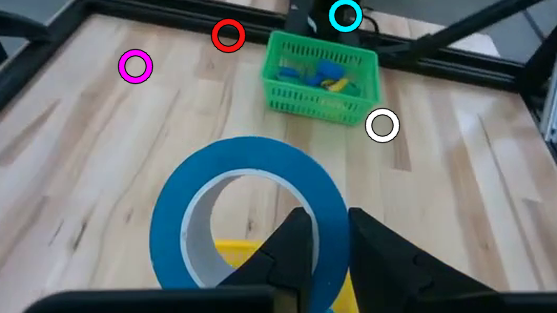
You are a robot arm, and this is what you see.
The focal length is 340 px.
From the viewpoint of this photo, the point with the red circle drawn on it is 55.0cm away.
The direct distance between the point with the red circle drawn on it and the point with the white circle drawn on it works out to 28.1cm.
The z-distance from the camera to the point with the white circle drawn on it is 46.9cm.
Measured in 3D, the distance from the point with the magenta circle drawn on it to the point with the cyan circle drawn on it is 31.4cm.
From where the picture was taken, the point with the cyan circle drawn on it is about 51.6cm away.
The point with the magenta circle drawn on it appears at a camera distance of 48.2cm.
